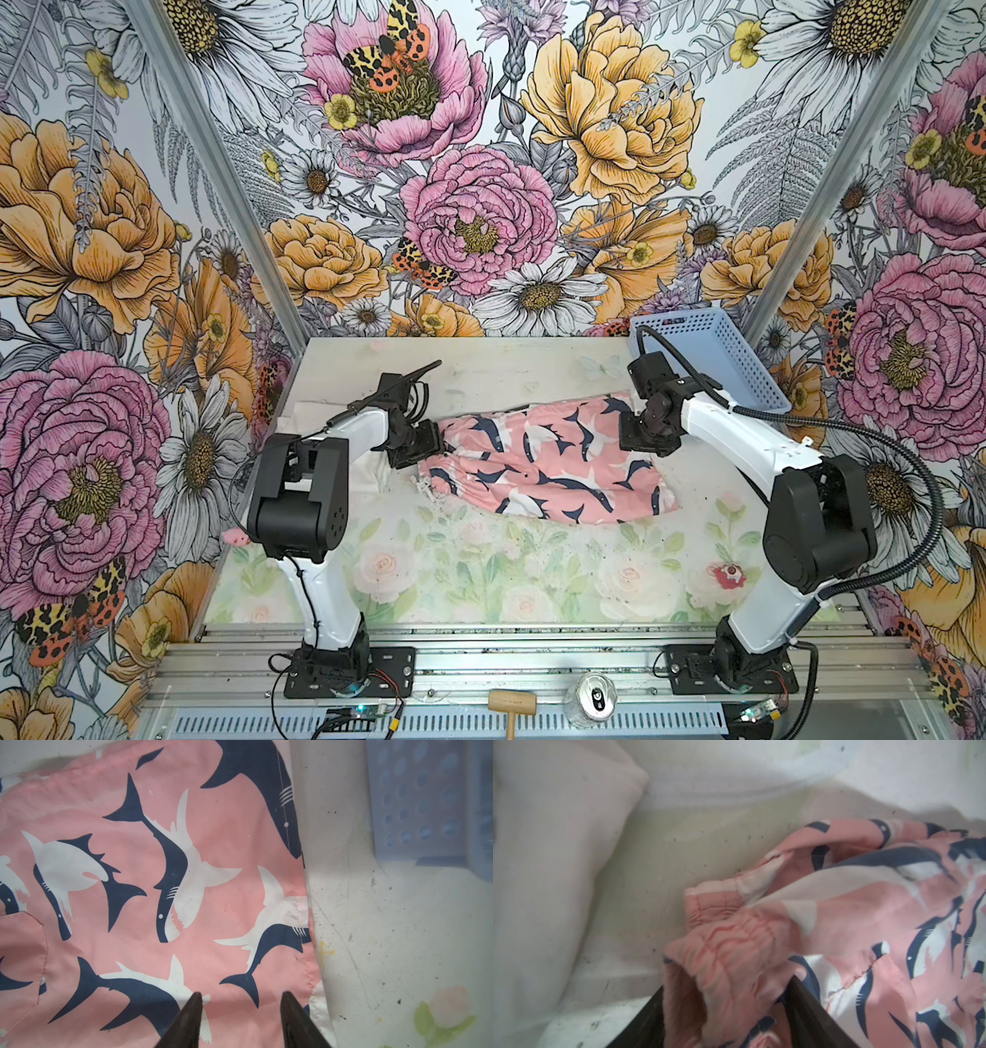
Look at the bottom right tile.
To bring the tool in line with the white T-shirt at pixel (546, 873), nudge it left.
To line the gripper up with the white T-shirt at pixel (546, 873) in its own frame, it must move 0.067 meters up.
